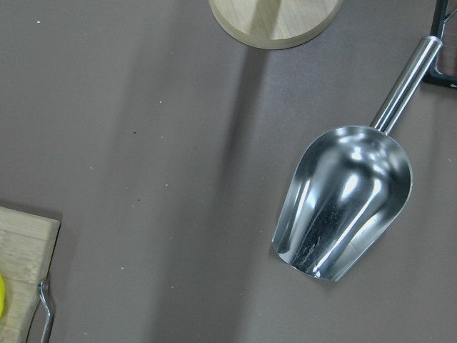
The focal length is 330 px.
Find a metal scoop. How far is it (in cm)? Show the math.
Location: (351, 184)
Endpoints: (336, 128), (410, 190)
Size in pixels = √((410 - 336)² + (190 - 128)²) = 97 px
Actual size ≈ 8.4 cm
Distance = focal length · actual size / size in pixels = 330 · 8.4 / 97 = 28.6 cm
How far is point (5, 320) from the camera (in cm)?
32.6
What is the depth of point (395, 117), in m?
0.305
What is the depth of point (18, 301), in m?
0.328
